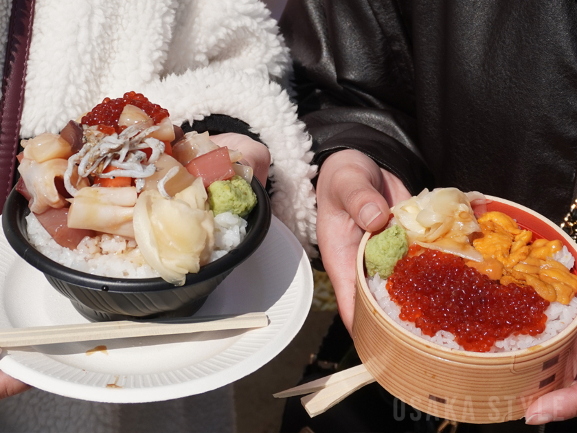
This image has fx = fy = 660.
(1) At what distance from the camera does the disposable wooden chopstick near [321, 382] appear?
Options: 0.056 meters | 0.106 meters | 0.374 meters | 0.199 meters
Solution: 0.374 meters
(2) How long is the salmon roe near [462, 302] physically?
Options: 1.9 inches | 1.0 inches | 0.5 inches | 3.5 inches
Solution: 3.5 inches
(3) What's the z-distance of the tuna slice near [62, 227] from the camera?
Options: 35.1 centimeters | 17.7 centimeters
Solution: 35.1 centimeters
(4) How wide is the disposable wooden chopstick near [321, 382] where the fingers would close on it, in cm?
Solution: 0.6 centimeters
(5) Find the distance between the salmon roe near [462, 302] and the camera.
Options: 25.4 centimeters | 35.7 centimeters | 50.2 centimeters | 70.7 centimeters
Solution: 35.7 centimeters
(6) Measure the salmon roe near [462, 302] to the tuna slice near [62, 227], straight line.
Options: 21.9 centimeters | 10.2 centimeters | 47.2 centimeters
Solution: 21.9 centimeters
